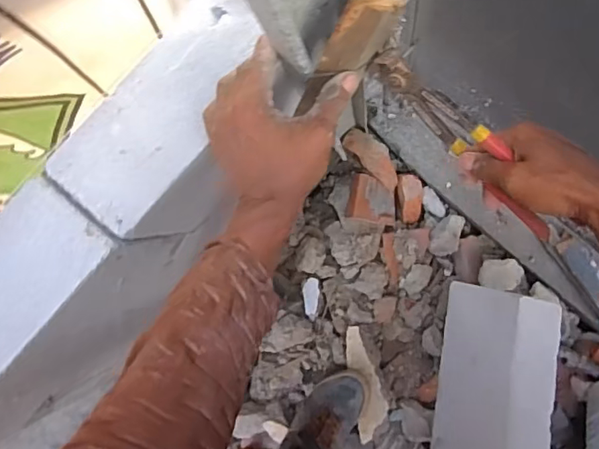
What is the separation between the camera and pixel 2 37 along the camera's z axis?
0.486m

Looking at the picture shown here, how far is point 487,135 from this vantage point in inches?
16.40

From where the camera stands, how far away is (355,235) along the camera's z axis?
1218mm

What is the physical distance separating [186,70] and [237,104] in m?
0.127

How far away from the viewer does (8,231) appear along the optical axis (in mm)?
522

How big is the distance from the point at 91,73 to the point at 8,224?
0.211 m

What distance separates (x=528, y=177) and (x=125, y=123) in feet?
1.175

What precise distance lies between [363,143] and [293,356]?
0.508 metres

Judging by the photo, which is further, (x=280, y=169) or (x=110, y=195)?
(x=110, y=195)

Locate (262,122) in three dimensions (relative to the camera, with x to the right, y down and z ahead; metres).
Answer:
(-0.025, -0.077, 0.393)

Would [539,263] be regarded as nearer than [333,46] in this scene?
No

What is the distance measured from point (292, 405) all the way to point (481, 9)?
0.936 metres

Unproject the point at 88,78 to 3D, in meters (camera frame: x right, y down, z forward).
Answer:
(-0.241, -0.175, 0.641)

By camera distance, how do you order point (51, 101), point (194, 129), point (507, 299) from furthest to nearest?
point (507, 299)
point (51, 101)
point (194, 129)

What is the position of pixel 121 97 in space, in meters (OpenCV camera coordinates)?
(-0.161, -0.120, 0.505)

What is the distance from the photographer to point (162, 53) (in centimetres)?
50.2

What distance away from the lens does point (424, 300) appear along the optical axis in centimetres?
120.5

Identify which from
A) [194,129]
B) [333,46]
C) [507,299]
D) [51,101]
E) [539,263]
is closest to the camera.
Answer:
[333,46]

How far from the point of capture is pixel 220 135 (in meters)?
0.431

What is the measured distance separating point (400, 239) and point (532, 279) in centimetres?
31.6

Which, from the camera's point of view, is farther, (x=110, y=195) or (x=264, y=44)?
(x=110, y=195)

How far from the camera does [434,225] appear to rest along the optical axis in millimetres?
1219

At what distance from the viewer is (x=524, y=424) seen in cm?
91.1
